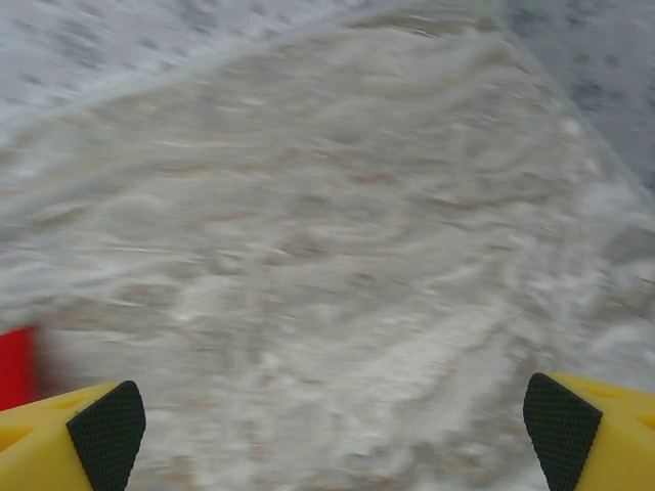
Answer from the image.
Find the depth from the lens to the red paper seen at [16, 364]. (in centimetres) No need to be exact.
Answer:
About 27 centimetres.
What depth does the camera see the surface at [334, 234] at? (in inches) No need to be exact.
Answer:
Roughly 13 inches.
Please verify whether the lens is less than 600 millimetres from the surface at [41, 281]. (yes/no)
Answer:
Yes
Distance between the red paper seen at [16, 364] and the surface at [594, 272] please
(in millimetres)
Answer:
It's about 417 millimetres.
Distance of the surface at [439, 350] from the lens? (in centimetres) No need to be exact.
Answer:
28 centimetres.
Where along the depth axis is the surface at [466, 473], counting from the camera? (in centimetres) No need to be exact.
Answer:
The surface at [466, 473] sits about 25 centimetres away.
